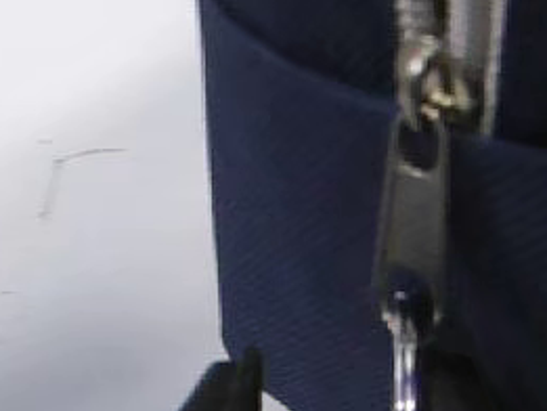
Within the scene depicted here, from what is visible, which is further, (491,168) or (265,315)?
(265,315)

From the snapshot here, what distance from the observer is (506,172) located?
9.4 cm

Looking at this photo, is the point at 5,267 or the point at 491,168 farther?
the point at 5,267

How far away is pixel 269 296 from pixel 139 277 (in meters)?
0.12

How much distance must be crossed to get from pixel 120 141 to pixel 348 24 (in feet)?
0.75

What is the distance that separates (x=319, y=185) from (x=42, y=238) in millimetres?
181

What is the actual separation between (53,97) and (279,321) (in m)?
0.23

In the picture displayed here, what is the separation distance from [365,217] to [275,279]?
0.106 feet

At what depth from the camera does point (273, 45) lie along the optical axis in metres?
0.12

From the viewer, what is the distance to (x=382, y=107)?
10.7 centimetres

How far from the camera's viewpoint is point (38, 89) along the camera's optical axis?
14.62 inches

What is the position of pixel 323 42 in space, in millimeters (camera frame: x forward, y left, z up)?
(110, -5, 17)

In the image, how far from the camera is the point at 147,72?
364 mm

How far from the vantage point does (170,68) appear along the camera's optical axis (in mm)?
363

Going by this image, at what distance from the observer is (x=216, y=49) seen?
0.419ft

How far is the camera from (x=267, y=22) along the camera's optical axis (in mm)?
116

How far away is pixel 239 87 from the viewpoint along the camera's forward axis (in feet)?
0.41

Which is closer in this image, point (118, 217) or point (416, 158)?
point (416, 158)

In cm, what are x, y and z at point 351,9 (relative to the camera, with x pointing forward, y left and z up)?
(10.5, -0.8, 2.0)

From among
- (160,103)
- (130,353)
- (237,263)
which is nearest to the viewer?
(237,263)

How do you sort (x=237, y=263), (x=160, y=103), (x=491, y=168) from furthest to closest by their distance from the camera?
(x=160, y=103) > (x=237, y=263) > (x=491, y=168)

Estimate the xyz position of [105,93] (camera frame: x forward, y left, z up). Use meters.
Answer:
(0.357, 0.057, 0.038)

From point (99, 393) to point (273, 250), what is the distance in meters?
0.10
